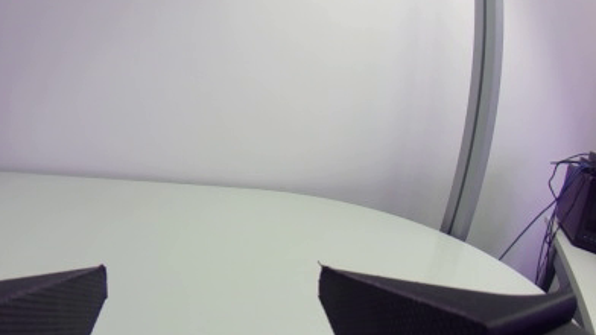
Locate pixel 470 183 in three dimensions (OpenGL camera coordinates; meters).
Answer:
(0.366, -0.028, -0.663)

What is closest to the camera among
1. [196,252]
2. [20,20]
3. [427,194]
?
[196,252]

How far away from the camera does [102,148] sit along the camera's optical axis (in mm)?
696

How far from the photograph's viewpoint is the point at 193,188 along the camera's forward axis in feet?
2.377

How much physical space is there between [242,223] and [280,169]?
246mm

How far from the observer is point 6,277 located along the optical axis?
290 millimetres

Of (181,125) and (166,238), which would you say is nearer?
(166,238)

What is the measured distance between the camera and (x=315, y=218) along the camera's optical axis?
665mm

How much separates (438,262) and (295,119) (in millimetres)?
439

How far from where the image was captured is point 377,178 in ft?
2.909

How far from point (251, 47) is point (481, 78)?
1.625 ft

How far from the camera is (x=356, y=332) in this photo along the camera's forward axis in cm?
8.9

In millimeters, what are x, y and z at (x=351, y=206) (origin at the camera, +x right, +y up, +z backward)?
(122, -84, -767)

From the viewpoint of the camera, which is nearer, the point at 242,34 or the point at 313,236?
the point at 313,236

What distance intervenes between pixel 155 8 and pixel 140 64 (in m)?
0.131

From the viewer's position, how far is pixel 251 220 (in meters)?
0.612

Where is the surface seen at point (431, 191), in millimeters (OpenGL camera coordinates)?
(385, -61, -942)

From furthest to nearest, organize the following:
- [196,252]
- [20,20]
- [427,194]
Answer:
[427,194]
[20,20]
[196,252]

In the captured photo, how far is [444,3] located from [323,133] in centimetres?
50.6

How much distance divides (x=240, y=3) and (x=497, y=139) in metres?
0.846

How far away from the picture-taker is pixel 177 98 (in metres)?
0.711

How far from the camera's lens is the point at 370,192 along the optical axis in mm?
892
